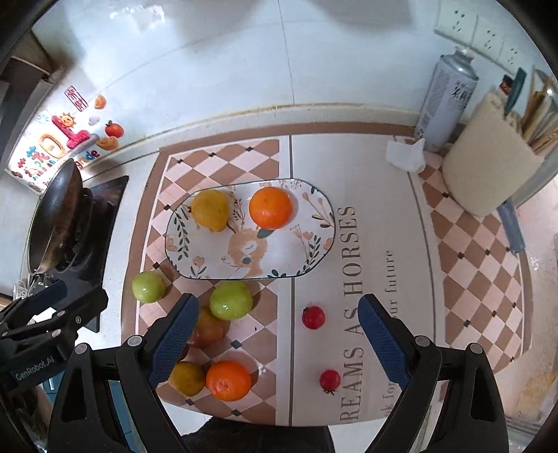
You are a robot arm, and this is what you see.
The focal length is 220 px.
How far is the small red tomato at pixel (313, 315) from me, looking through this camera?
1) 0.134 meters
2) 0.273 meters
2
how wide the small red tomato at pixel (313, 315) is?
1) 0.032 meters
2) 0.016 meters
1
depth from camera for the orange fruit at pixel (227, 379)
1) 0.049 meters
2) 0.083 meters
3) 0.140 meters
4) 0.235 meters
4
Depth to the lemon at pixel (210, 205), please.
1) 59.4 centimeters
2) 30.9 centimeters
2
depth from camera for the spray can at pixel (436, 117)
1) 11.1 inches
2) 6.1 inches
1
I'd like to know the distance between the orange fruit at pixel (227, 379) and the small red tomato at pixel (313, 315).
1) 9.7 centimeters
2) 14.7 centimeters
2
